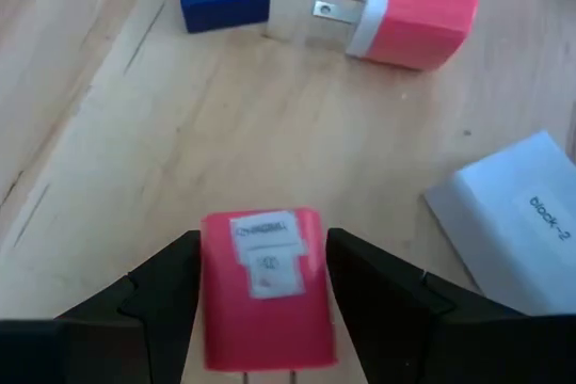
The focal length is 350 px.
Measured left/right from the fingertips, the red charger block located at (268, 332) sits 4mm left.
